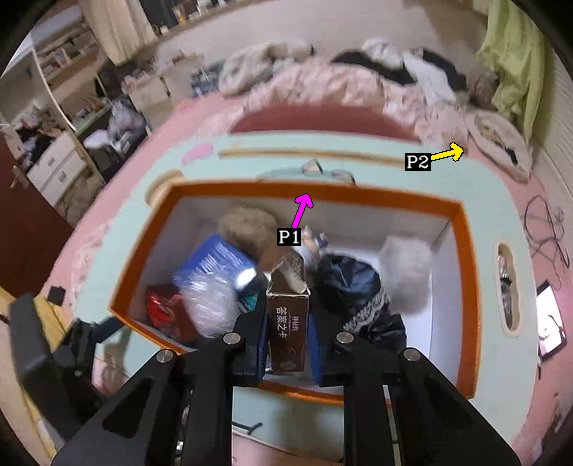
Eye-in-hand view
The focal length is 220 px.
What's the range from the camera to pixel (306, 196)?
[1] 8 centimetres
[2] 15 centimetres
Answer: 2
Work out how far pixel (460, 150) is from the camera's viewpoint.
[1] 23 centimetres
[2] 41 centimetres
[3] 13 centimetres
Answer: 2
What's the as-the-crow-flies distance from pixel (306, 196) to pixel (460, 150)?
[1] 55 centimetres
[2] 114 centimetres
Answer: 1
